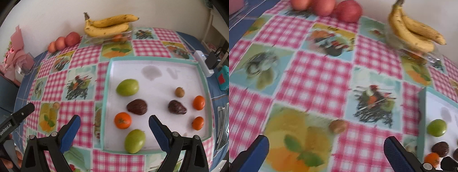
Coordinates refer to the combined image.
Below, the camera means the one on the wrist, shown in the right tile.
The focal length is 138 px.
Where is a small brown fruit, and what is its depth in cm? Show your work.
Pixel: (338, 126)
Edges: (329, 130), (347, 121)
Span in the image = √((347 − 329)² + (130 − 121)²) = 20 px
Physical span ≈ 3.0 cm
Depth = focal length × physical span / span in the image = 138 × 3.0 / 20 = 20.7 cm
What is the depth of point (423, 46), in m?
0.282
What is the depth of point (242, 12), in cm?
35.0
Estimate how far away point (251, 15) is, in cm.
34.2
